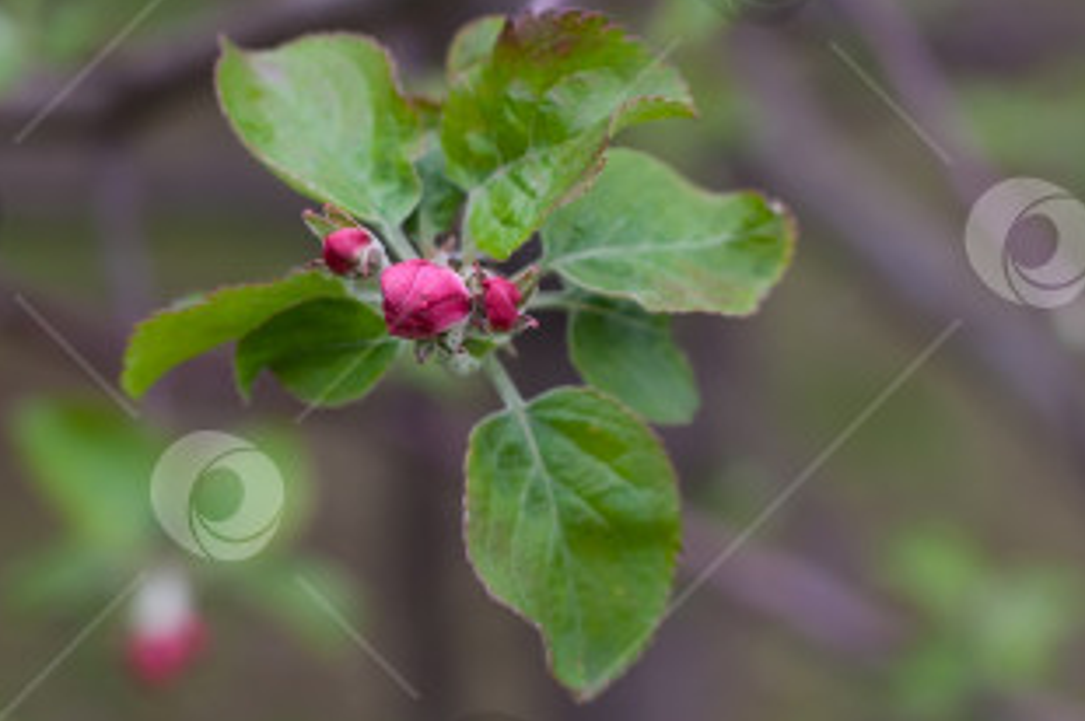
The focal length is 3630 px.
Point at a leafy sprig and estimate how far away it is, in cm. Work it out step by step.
Pixel: (439, 264)
Endpoints: (362, 40), (663, 614)
Size in pixels = √((663 − 362)² + (614 − 40)²) = 648 px
True size ≈ 8.9 cm
Depth = focal length × true size / size in pixels = 3630 × 8.9 / 648 = 49.9 cm
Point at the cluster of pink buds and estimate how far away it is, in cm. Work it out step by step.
Pixel: (449, 302)
Endpoints: (383, 295), (526, 316)
Size in pixels = √((526 − 383)² + (316 − 295)²) = 145 px
True size ≈ 1.9 cm
Depth = focal length × true size / size in pixels = 3630 × 1.9 / 145 = 47.6 cm
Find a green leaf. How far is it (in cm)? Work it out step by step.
Pixel: (575, 526)
Endpoints: (544, 393), (607, 680)
Size in pixels = √((607 − 544)² + (680 − 393)²) = 294 px
True size ≈ 4.0 cm
Depth = focal length × true size / size in pixels = 3630 × 4.0 / 294 = 49.4 cm
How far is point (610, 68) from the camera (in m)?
0.496
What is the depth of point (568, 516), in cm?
49.0
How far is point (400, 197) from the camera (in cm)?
50.8
